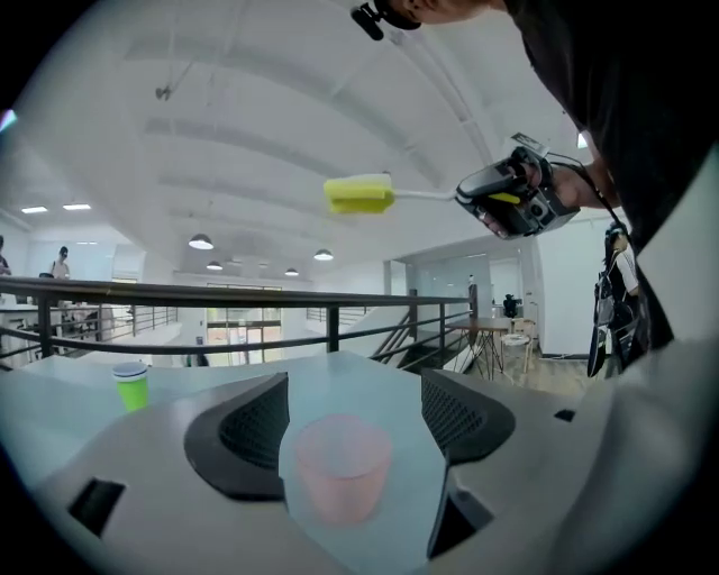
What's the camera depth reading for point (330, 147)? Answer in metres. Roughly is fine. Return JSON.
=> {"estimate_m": 2.6}
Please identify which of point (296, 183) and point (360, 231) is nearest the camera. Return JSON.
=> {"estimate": "point (296, 183)"}
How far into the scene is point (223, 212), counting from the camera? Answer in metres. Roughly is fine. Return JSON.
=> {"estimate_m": 3.9}
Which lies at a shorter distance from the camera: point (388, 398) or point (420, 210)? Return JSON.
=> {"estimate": "point (388, 398)"}
